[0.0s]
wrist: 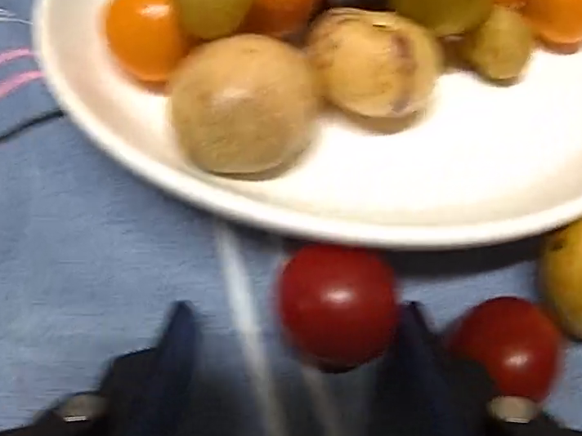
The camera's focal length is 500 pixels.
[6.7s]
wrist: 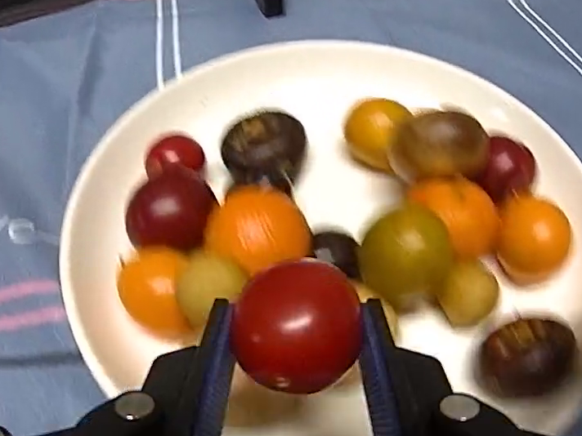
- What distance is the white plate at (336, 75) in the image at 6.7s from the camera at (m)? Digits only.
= 0.301
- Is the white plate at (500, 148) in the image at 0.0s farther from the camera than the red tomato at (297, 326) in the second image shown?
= Yes
